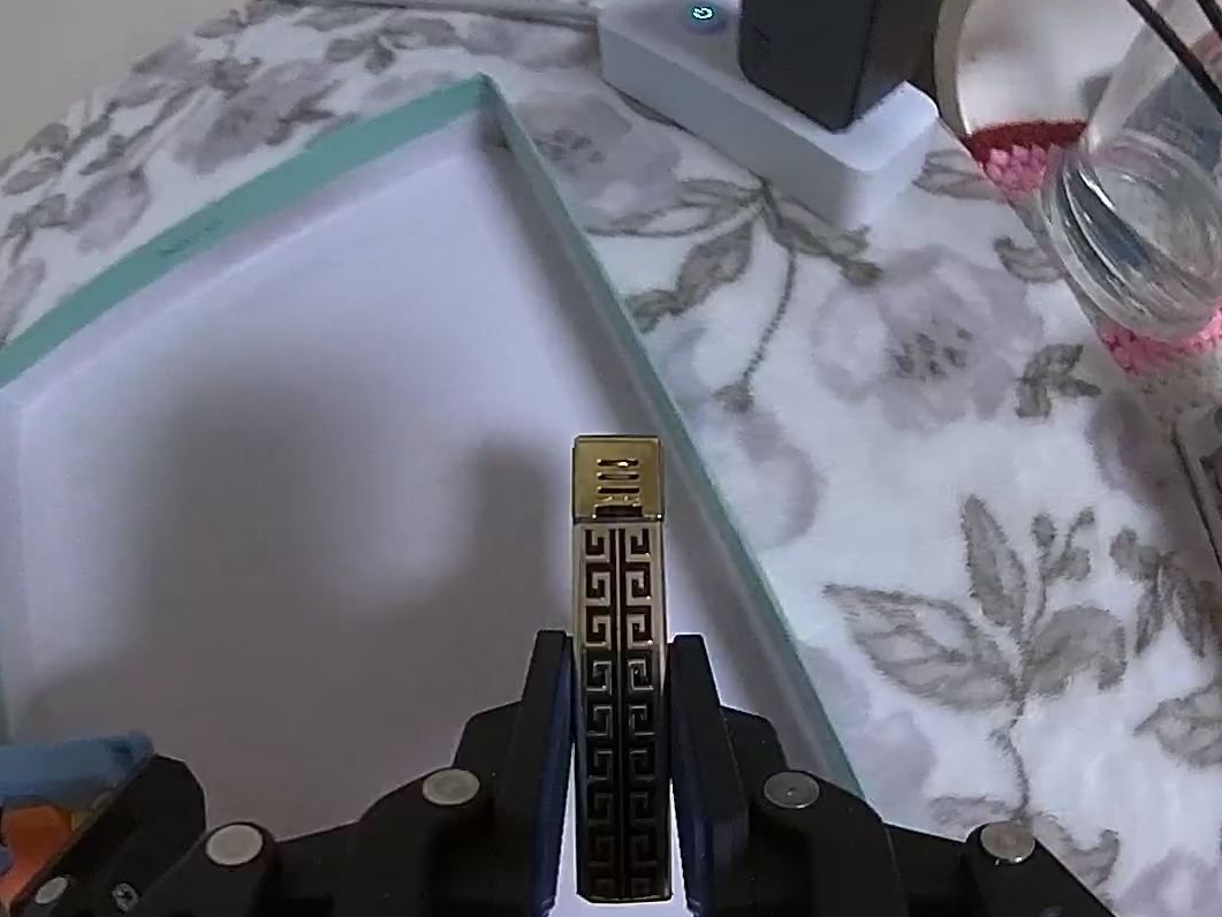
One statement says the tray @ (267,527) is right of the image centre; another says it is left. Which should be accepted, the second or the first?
the second
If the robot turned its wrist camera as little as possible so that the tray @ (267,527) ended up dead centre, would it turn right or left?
left
